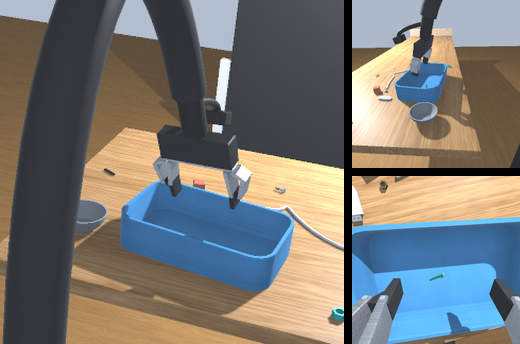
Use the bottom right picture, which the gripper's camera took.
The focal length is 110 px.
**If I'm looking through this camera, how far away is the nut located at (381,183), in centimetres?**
Close to 16.1 cm.

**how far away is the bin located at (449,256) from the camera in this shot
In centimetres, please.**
Roughly 19.9 cm from the viewpoint.

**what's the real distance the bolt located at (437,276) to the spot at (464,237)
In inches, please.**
About 3.4 in, straight-line.

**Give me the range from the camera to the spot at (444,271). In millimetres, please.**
205 mm.

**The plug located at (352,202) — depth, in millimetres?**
160 mm.

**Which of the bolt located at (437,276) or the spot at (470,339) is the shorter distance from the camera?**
It's the bolt located at (437,276).

